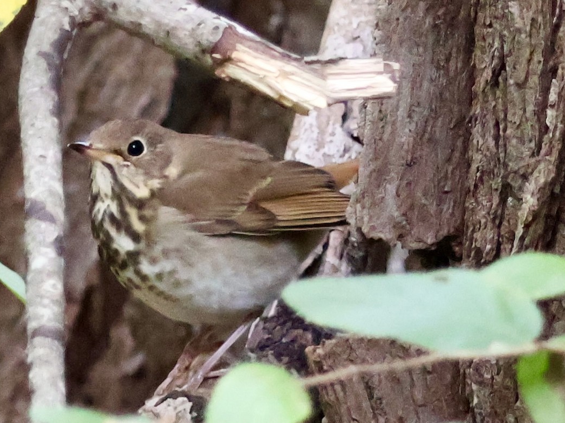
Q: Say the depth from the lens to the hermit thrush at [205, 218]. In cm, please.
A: That's 44.4 centimetres.
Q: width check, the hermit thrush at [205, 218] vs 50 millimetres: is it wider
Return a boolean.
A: true
